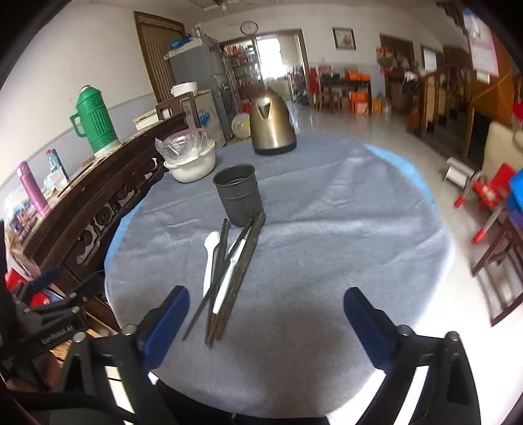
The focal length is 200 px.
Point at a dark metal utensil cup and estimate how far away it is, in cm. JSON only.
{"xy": [237, 185], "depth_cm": 33.8}
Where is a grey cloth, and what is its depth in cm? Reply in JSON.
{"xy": [347, 222], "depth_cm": 35.7}
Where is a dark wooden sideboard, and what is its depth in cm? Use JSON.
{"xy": [95, 222], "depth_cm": 45.3}
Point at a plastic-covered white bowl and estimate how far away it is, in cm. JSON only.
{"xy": [191, 170], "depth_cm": 58.4}
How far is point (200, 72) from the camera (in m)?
2.117
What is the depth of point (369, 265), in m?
0.282
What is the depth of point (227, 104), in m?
2.675
